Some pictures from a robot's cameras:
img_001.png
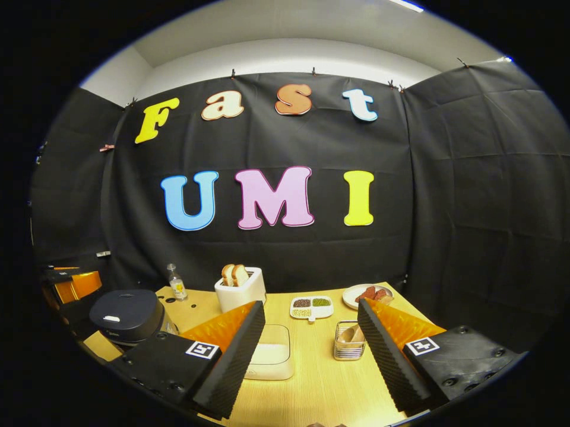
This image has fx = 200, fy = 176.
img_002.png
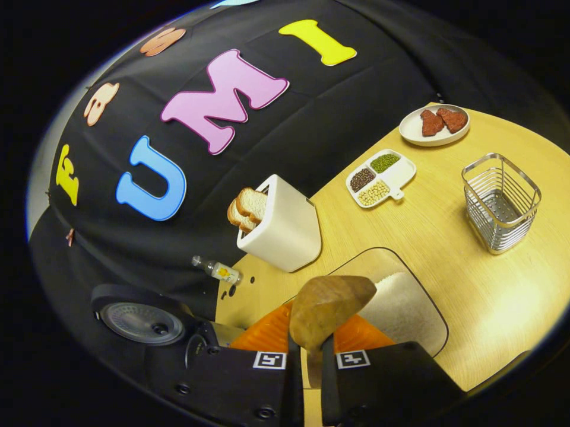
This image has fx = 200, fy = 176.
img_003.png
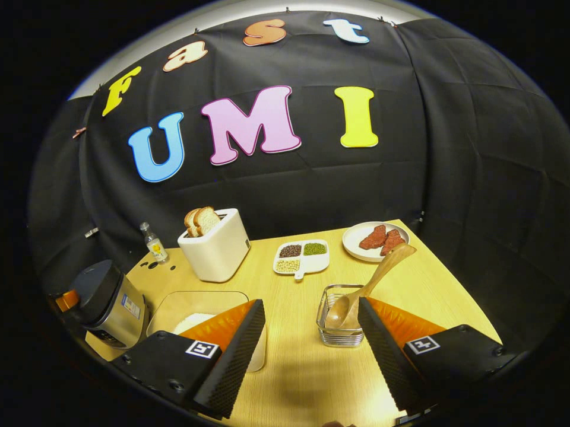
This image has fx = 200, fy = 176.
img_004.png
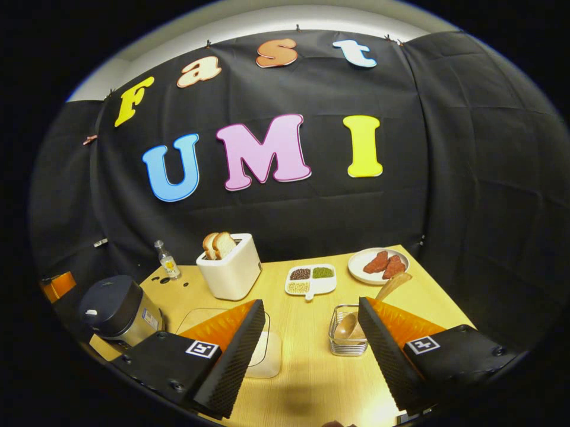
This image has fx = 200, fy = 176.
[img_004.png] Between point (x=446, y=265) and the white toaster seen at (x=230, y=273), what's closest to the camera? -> The white toaster seen at (x=230, y=273)
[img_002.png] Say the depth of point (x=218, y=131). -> Around 532 millimetres
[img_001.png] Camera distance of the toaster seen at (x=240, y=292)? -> Around 543 millimetres
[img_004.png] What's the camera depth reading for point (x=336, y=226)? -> Around 804 millimetres
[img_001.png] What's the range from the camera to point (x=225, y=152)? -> Around 862 millimetres
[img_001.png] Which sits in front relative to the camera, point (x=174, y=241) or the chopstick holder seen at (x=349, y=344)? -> The chopstick holder seen at (x=349, y=344)
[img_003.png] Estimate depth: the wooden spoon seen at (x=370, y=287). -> Around 231 millimetres
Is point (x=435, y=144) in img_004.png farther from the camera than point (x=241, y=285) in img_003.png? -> Yes
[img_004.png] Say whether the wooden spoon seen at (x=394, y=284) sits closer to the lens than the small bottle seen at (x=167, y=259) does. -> Yes
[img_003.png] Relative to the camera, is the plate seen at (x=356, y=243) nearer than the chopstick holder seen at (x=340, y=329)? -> No
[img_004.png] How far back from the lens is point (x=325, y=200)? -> Around 775 millimetres
